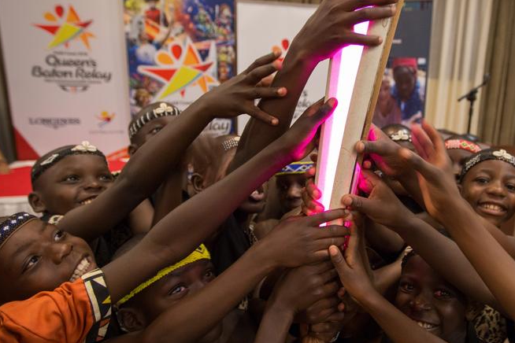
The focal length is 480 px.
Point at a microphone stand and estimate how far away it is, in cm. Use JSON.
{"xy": [472, 100], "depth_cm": 282.4}
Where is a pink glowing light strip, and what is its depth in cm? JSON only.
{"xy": [350, 55], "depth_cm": 64.9}
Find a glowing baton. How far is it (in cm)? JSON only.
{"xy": [357, 62], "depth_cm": 63.5}
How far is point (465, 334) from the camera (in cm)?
93.3
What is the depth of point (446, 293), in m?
0.895
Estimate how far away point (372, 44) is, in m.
0.612
